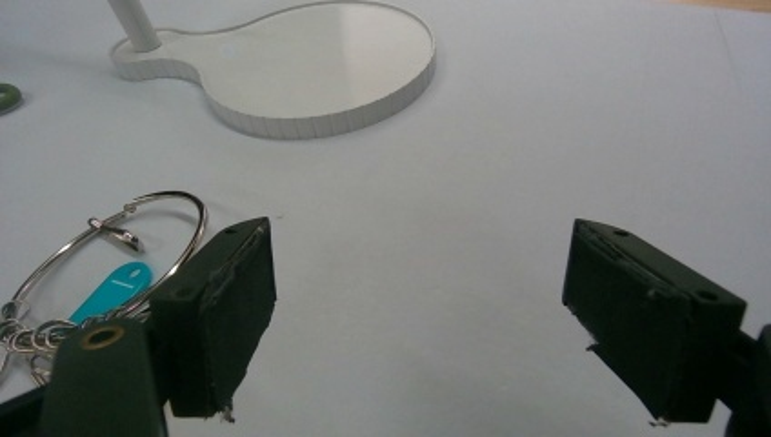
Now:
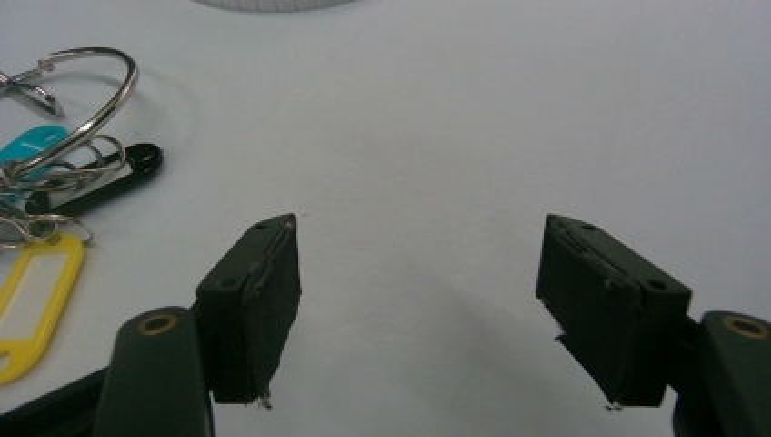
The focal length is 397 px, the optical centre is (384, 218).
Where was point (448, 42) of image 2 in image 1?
[469, 151]
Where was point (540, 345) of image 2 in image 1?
out of view
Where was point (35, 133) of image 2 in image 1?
[122, 271]
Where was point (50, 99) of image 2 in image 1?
[134, 239]
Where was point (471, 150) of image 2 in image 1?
[503, 254]
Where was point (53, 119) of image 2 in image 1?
[136, 255]
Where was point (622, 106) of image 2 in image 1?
[640, 197]
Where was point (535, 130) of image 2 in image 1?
[560, 229]
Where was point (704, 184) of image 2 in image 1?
[733, 270]
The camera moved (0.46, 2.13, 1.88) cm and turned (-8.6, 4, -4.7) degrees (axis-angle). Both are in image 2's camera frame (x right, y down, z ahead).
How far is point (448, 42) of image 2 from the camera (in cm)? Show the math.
Same point in image 1: (469, 151)
Lens distortion: small
With the camera's turn undone = (469, 151) rotated by (8.6, -4, 4.7) degrees = (451, 95)
Parallax in y = 95 − 42 = 53 px
Pixels from centre = 95 − 218 = -123 px
Depth = (focal length × move down − pixels from centre × move ahead) ÷ parallax = (397 × 2.13 − (-123) × 1.88) ÷ 53 = (845.61 − (-231.24)) ÷ 53 = 1076.85 ÷ 53 = 20.3 cm
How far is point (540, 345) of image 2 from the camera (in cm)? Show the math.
Same point in image 1: out of view, so can't triangulate
Depth ≈ 12.3 cm
